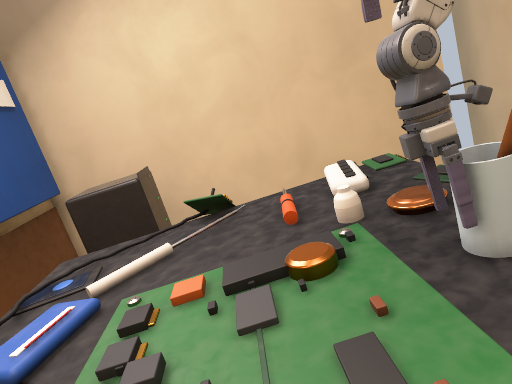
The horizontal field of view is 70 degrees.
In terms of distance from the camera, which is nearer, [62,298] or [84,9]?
[62,298]

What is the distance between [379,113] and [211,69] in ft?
3.77

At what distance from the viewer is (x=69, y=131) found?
2334 mm

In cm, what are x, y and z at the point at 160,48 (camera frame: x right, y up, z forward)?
(-59.3, 89.2, 226.7)

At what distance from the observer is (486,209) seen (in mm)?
500

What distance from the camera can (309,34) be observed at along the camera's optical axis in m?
2.31

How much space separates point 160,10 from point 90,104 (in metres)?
0.73

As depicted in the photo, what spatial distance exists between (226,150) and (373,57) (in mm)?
1134

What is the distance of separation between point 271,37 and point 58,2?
1.29 m

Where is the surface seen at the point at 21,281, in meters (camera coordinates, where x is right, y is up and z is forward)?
(-1.215, -0.464, 1.890)

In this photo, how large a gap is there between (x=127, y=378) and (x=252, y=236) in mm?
486

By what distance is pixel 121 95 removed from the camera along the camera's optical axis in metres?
2.31

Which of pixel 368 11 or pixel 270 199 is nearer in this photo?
pixel 368 11

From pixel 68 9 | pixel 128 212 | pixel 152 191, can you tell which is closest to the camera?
pixel 128 212

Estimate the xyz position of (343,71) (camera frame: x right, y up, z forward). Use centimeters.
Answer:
(57.1, 78.6, 237.9)

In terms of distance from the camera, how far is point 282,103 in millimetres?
2395

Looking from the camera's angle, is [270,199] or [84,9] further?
[84,9]

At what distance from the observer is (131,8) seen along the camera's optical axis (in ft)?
7.24

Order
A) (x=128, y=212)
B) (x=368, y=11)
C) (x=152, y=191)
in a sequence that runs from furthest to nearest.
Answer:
(x=152, y=191) > (x=128, y=212) > (x=368, y=11)

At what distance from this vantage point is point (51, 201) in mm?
2421

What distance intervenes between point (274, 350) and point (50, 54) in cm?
241.7

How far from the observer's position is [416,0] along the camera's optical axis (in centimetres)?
47.8

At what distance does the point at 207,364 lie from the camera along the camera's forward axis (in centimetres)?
47.4
